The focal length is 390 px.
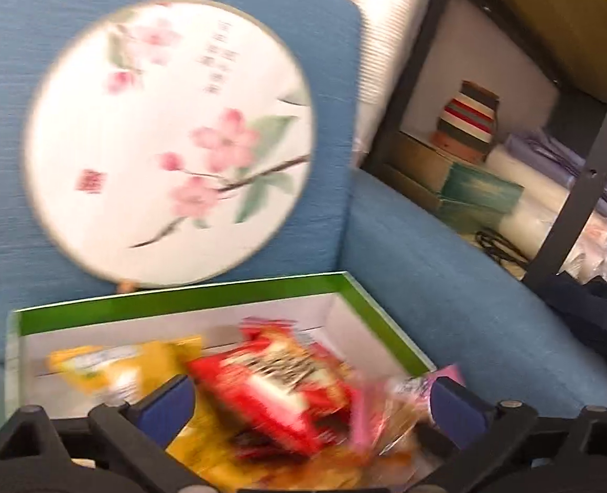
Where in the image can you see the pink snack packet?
(385, 411)

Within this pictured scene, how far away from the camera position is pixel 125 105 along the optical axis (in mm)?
212

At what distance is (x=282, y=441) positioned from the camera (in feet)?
0.587

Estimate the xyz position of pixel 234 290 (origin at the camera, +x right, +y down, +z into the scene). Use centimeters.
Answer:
(-5.4, 3.4, 29.9)

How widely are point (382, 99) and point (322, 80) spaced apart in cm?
11.1

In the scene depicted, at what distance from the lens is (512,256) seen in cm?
47.9

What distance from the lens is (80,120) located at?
20.1 centimetres

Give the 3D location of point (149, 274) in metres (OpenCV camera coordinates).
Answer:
(-0.111, 0.018, 0.266)

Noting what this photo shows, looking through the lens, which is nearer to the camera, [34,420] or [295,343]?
[34,420]

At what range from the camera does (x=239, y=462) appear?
159mm

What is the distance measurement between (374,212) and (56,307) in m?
0.280

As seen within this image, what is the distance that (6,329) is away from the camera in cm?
21.9

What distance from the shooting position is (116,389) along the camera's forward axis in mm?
146

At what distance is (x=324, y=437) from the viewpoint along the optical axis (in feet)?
0.622

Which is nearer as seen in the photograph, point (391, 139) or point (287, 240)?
point (287, 240)

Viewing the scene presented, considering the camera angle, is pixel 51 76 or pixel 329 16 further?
pixel 329 16

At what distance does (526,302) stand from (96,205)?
33.1 centimetres

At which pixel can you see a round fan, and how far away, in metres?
[165,139], 0.235 metres

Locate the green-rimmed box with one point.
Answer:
(176, 296)

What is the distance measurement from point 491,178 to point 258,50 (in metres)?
0.354
